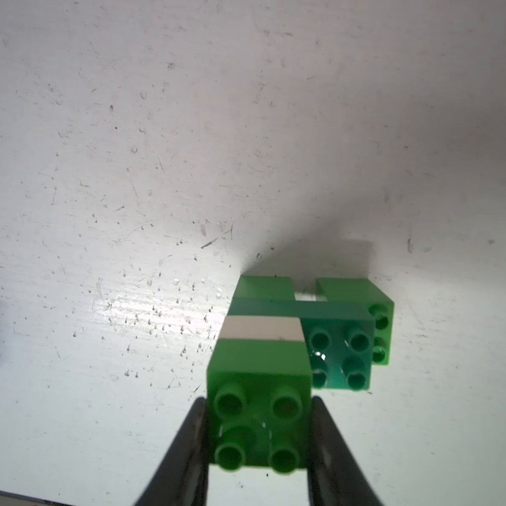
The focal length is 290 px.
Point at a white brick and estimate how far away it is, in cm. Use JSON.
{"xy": [263, 327], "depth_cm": 11.0}
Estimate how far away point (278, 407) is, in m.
0.083
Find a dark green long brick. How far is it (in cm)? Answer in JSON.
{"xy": [337, 351], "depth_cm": 12.3}
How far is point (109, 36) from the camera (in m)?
0.154
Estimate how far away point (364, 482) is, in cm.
6.2
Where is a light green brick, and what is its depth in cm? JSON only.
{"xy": [261, 367], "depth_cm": 8.6}
